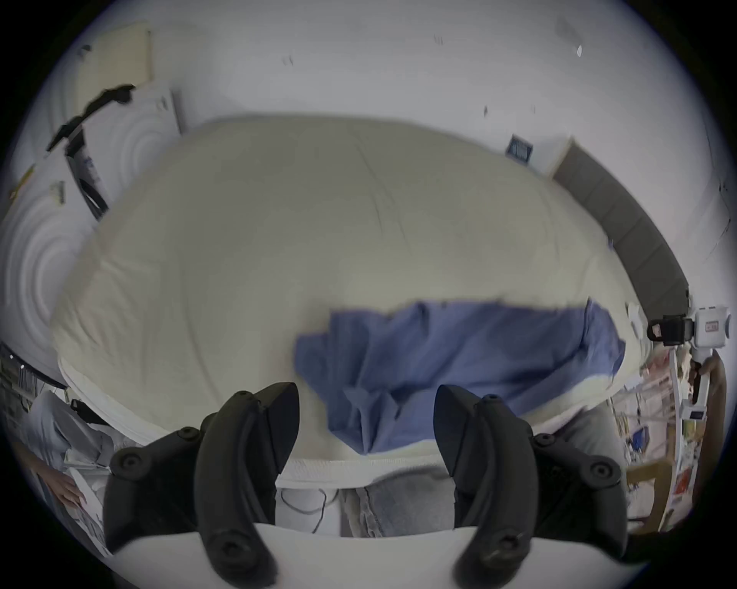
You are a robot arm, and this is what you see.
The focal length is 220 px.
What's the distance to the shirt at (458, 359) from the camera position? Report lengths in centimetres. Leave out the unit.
25.9
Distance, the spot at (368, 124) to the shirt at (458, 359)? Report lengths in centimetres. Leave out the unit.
89.8
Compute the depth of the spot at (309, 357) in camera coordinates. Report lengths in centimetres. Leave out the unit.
23.2
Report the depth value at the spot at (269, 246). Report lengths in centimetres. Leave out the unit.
30.4
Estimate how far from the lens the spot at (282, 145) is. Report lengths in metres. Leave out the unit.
0.497
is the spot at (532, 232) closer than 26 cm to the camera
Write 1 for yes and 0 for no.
0
